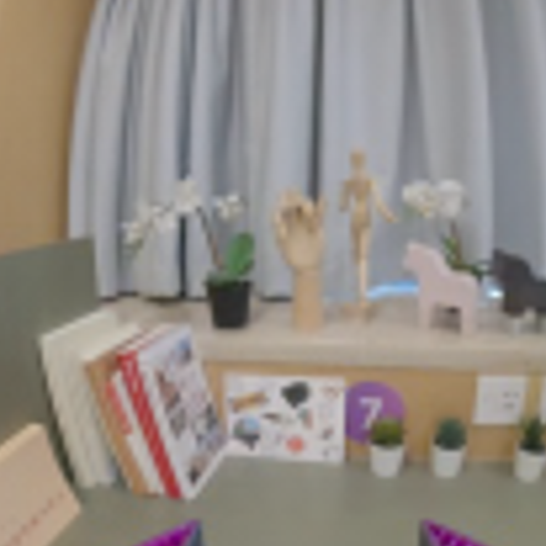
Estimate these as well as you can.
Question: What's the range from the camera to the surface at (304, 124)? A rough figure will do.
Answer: I'd estimate 106 centimetres.

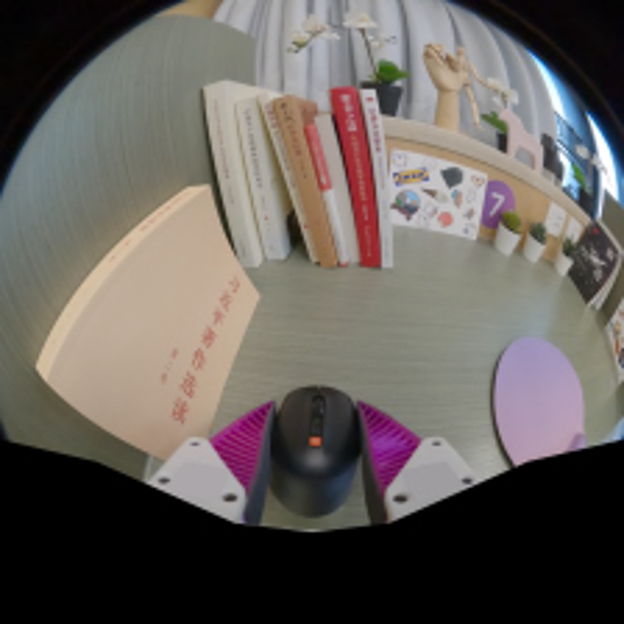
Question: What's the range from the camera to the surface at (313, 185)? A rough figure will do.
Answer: I'd estimate 26 centimetres.

